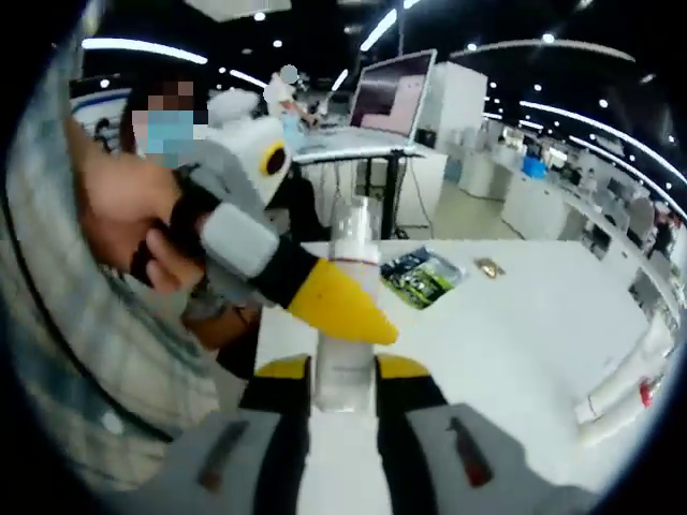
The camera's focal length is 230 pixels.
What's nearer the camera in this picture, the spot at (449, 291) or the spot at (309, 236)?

The spot at (449, 291).

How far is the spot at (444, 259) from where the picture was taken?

About 41.0 cm.

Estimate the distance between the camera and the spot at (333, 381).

About 9.7 cm.

